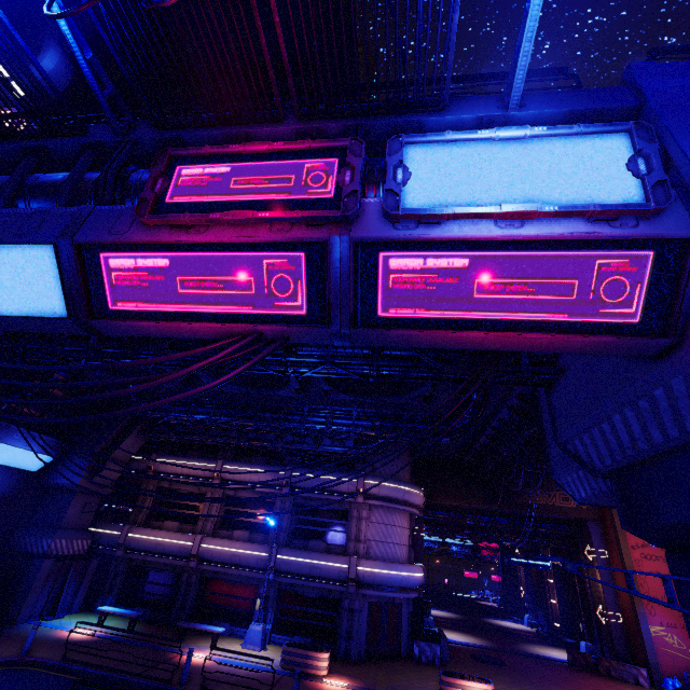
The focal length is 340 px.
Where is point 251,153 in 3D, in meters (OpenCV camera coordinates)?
(-1.62, -3.32, 5.98)

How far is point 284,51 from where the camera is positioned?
235 inches

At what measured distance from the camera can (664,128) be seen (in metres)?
5.34

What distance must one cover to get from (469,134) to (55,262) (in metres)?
7.57

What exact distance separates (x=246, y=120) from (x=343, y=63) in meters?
60.7

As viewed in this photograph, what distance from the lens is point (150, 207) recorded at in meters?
5.76

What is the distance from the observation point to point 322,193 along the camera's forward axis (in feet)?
17.9

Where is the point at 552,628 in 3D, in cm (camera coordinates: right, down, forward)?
(1948, 2656, 3238)

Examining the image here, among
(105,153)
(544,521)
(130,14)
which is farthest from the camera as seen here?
(130,14)

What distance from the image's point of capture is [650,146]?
4805mm

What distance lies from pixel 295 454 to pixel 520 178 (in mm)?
22604

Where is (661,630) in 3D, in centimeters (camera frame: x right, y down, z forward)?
(2014, 1815, 2195)

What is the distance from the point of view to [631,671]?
21.3 metres

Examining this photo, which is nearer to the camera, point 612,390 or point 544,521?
point 612,390

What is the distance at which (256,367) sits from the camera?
402 inches

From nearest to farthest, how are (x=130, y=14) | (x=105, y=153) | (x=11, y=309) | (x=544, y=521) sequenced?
(x=11, y=309)
(x=105, y=153)
(x=544, y=521)
(x=130, y=14)

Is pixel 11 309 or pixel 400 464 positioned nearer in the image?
pixel 11 309

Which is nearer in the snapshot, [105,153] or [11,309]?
[11,309]

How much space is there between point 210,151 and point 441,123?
14.0 ft

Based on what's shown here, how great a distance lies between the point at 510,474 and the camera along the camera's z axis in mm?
21781

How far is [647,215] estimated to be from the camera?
15.1 ft

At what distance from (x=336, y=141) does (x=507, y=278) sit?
3526 millimetres

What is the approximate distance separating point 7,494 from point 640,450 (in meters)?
29.1
